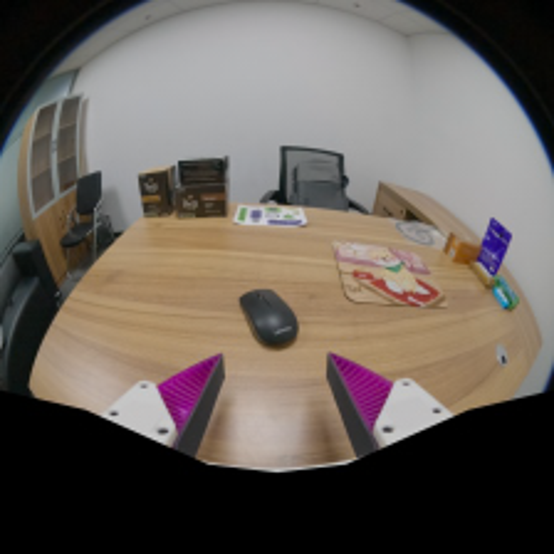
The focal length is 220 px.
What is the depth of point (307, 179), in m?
1.156
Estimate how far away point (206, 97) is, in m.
1.183
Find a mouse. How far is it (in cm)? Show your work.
Pixel: (273, 322)
Edge pixels: (250, 325), (288, 308)
Size in the image = sqrt((288 - 250)^2 + (325 - 308)^2) = 42 px
Real size ≈ 5.7 cm
Distance from the camera = focal length * real size / size in the image = 220 * 5.7 / 42 = 29.9 cm
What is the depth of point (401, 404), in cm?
7.6
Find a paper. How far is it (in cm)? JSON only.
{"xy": [275, 216], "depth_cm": 60.5}
